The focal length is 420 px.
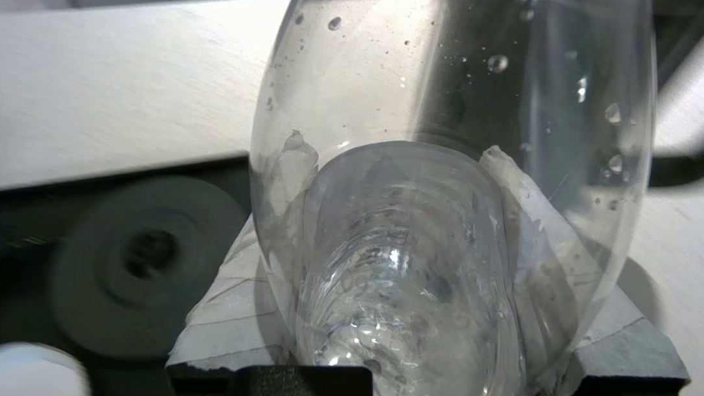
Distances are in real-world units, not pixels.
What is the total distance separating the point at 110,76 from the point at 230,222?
229 millimetres

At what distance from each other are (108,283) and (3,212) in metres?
0.13

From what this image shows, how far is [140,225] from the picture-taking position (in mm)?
296

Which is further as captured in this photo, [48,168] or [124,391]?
[48,168]

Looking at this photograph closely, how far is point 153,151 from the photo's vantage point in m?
0.36

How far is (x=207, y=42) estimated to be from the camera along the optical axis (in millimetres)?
436

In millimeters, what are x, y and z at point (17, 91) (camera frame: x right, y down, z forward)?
(-316, -101, 395)

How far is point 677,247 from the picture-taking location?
1.069 ft

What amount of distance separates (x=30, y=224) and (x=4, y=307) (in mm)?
65

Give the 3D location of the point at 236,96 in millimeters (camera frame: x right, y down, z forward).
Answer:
(-110, -97, 398)

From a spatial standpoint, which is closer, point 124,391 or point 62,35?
point 124,391

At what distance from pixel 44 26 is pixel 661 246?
0.63 m

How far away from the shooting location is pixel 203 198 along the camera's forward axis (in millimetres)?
311

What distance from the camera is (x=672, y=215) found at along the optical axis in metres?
0.34

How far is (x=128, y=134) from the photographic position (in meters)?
0.37

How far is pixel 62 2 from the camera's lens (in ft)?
4.50

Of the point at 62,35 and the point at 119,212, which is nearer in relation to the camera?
the point at 119,212

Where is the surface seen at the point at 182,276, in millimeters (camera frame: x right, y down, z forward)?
(-113, 52, 280)

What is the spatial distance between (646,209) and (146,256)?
1.299 feet

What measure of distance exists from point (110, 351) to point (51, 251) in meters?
0.10

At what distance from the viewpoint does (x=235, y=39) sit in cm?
44.1
